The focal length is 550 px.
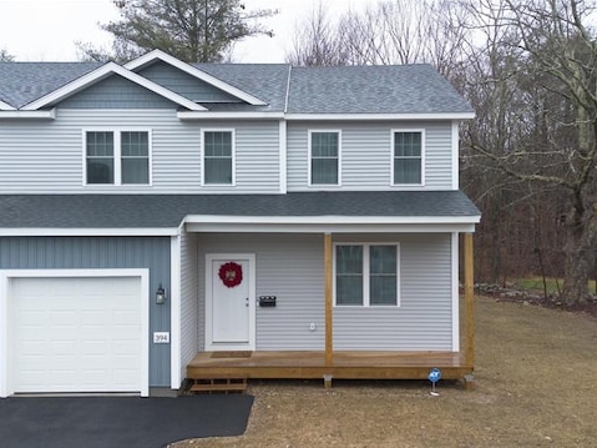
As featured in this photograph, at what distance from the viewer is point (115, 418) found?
26.0 feet

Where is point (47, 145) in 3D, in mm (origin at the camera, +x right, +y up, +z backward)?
(-4923, 1544, -10924)

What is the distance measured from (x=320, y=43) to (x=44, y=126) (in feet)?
69.6

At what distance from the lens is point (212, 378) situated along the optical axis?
30.6 ft

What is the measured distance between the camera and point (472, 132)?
22.4m

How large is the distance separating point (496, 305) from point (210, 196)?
1305 cm

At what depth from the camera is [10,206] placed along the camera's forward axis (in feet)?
33.0

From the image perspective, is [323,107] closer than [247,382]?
No

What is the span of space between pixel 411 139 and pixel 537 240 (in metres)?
13.0

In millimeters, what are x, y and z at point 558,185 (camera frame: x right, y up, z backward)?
(9196, 1364, -19437)

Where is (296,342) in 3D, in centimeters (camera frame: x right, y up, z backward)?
(-5, -232, -1084)

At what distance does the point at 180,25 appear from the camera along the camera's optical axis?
939 inches

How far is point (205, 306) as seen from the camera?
10732 mm

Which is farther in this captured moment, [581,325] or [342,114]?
[581,325]

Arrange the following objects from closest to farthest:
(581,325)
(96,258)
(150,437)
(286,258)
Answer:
(150,437)
(96,258)
(286,258)
(581,325)

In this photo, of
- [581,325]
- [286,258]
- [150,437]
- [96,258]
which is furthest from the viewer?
[581,325]

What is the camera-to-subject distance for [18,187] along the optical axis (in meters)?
10.9

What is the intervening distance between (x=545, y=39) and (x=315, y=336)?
43.0ft

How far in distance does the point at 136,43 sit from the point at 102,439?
19.7 metres

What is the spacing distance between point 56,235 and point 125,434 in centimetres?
343

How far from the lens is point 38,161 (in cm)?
1091

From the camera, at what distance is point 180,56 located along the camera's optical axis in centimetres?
2328

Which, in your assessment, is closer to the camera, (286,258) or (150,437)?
(150,437)
